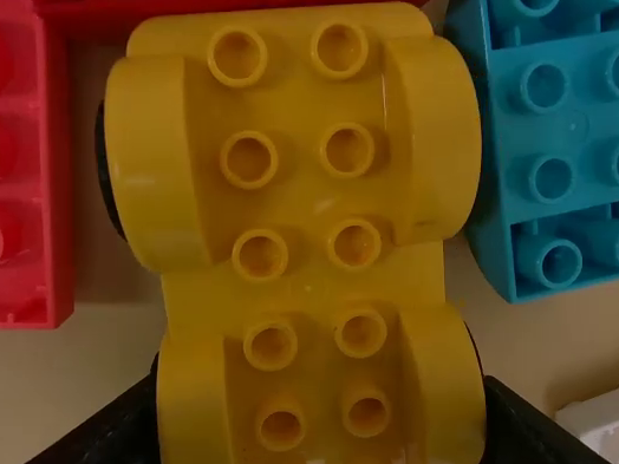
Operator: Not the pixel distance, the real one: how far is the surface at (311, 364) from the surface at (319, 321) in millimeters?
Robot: Estimated: 8 millimeters.
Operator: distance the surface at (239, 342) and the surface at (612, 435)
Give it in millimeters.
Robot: Somewhere around 93 millimeters.
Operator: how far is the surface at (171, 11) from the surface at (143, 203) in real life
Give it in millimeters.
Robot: 36 millimeters or so.
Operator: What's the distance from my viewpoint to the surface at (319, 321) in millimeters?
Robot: About 84 millimeters.
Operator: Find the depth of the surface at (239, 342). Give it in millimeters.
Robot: About 83 millimeters from the camera.
